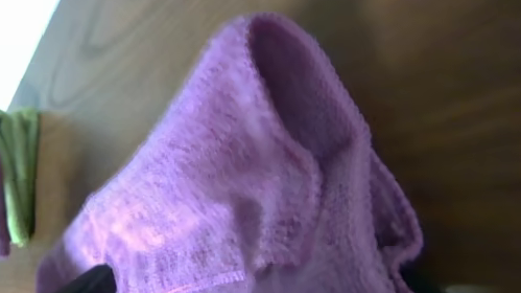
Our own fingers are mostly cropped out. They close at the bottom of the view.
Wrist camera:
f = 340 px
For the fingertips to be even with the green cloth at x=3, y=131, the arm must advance 30 cm.
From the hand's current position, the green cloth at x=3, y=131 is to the left.
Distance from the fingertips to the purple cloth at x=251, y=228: 2 cm.
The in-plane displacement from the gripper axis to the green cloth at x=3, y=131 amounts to 28 cm left and 6 cm down.
